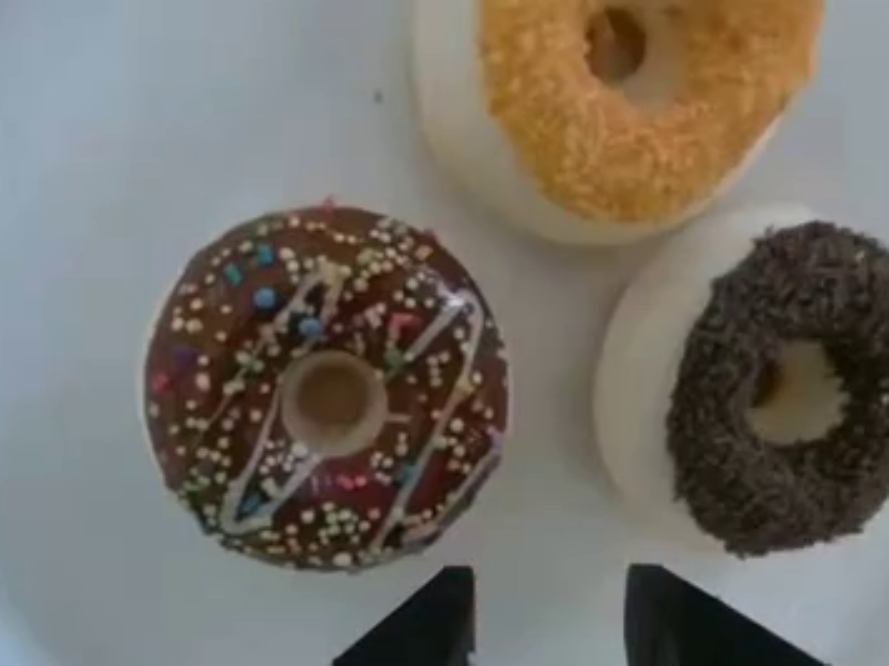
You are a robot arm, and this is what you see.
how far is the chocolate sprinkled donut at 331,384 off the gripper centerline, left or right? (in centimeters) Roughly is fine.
left by 2 cm

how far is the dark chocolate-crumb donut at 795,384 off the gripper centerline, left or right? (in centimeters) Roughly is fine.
right by 4 cm

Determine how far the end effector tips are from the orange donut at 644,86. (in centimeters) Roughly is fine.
6 cm

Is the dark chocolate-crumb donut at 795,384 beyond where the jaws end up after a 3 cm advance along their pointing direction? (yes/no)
no

